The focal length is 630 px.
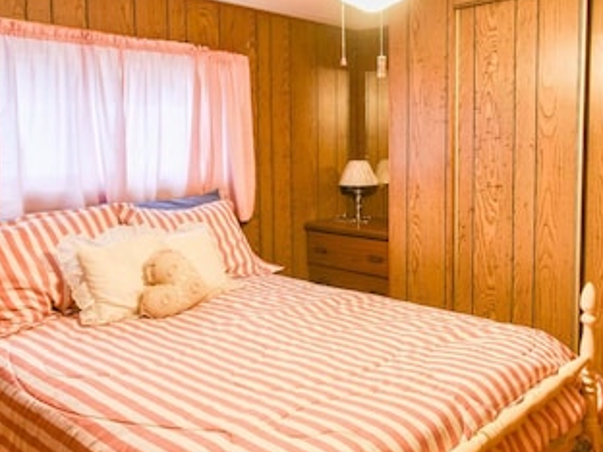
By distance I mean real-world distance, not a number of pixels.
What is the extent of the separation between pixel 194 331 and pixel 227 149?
1.47 meters

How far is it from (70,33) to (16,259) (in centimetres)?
108

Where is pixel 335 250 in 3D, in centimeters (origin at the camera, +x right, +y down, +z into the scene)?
(21, 15, 382)

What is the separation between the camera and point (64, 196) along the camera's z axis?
288 centimetres

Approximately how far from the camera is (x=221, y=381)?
5.63ft

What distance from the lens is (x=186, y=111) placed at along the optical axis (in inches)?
129

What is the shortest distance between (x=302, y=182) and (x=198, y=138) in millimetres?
847

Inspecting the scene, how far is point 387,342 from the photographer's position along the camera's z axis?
6.52ft

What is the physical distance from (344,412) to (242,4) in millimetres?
2675

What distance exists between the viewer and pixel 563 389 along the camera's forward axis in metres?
1.90

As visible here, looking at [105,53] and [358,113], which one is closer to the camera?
[105,53]

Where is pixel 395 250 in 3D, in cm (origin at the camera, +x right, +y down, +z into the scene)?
(52, 13, 342)

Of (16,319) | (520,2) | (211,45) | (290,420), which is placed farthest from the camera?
(211,45)

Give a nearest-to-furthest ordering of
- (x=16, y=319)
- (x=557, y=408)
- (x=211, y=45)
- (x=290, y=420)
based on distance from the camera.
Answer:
(x=290, y=420) < (x=557, y=408) < (x=16, y=319) < (x=211, y=45)

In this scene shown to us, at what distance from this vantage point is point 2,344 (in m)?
2.06

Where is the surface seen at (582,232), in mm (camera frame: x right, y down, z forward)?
(1241, 30, 2719)

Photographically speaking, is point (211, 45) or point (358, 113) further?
point (358, 113)

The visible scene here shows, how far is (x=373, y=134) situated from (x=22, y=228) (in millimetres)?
2403

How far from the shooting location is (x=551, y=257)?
2.82 meters

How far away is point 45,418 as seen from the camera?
159 centimetres

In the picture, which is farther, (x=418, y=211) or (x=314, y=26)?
(x=314, y=26)

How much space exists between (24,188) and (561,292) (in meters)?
2.41

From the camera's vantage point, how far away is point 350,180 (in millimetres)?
3833
